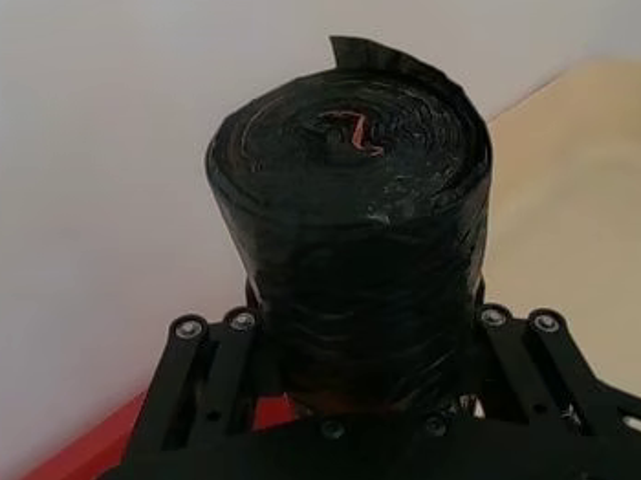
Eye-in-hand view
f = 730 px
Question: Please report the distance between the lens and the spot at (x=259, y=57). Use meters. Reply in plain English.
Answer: I'd estimate 0.358 m.

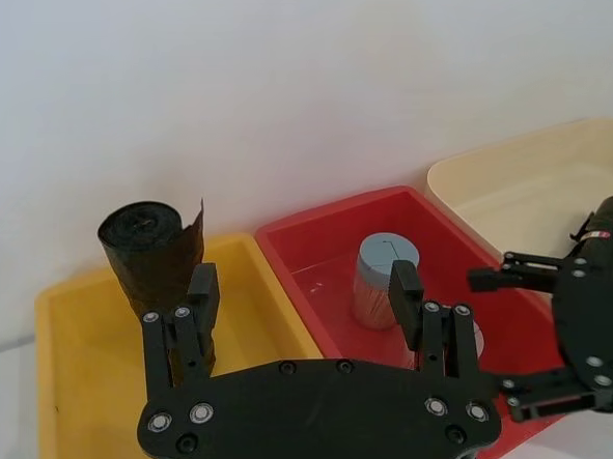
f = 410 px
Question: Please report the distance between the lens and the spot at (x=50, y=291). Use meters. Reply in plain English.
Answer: I'd estimate 0.320 m.

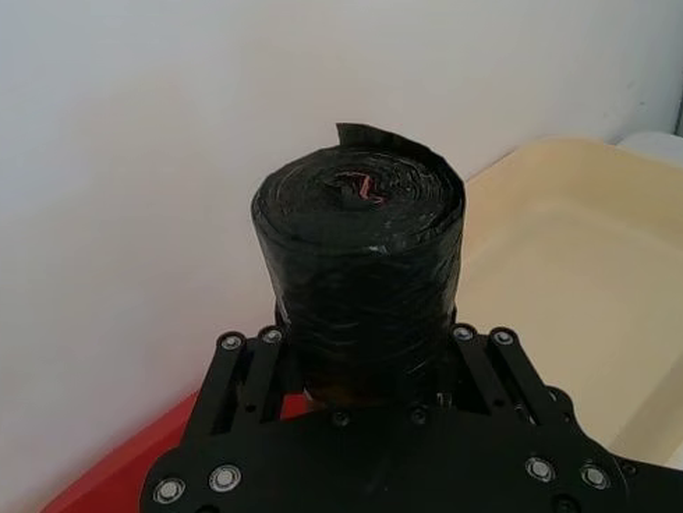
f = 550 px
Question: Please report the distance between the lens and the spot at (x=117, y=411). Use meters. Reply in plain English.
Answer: I'd estimate 0.368 m.

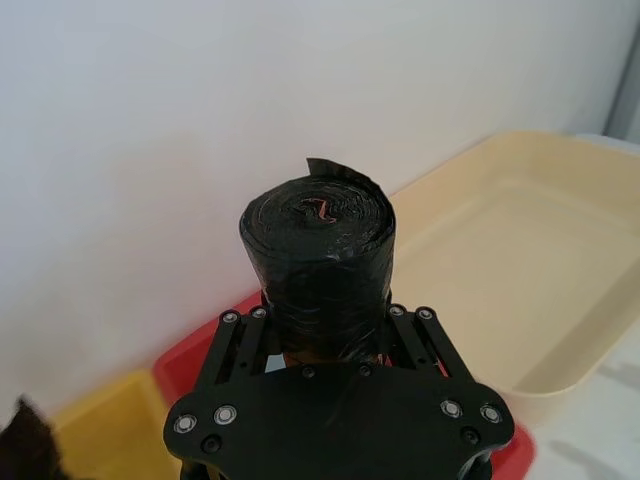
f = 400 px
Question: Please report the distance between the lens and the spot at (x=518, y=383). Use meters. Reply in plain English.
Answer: I'd estimate 0.340 m.

